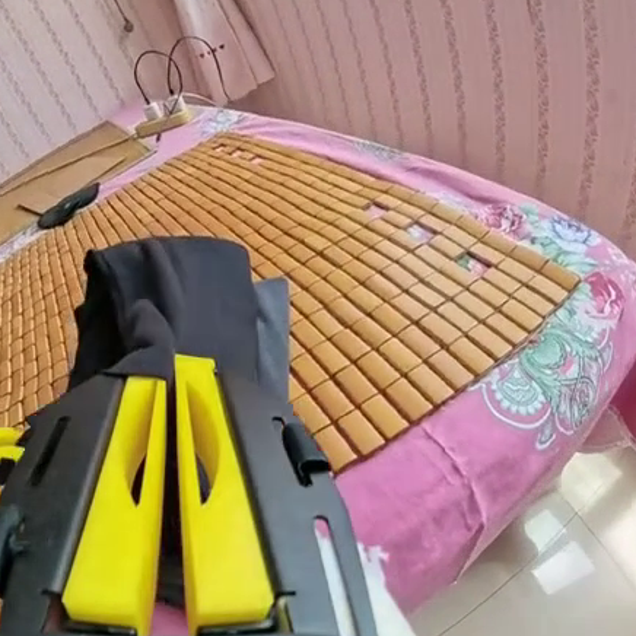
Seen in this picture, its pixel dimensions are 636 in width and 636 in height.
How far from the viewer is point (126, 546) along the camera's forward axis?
57mm

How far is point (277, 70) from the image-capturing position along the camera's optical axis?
1538 millimetres

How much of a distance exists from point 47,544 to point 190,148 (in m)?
0.929

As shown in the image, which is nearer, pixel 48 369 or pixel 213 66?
pixel 48 369

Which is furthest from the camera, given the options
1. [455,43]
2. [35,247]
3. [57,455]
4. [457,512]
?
[455,43]

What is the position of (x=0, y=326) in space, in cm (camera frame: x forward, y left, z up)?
(51.4, 49.7, -0.3)

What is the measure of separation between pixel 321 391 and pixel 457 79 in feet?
3.301

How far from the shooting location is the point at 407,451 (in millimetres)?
290

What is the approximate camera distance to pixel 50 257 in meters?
0.631

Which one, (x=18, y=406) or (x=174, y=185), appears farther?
(x=174, y=185)

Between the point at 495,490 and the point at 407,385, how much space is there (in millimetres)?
103

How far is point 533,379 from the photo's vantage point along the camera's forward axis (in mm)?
319

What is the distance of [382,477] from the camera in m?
0.277

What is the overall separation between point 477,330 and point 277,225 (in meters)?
0.287

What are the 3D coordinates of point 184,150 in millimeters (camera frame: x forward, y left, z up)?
(839, 272, 376)

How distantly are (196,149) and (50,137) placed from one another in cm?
106.6

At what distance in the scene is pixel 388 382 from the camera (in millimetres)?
331

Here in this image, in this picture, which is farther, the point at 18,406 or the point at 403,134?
the point at 403,134

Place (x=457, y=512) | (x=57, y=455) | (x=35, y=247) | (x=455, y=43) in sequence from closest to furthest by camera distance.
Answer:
(x=57, y=455), (x=457, y=512), (x=35, y=247), (x=455, y=43)

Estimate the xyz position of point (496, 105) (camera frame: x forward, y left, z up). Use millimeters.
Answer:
(945, -477, 511)

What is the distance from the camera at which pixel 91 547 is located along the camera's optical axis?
2.12 inches

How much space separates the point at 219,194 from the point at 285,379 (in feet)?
1.364

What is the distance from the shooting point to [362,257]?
1.474 ft
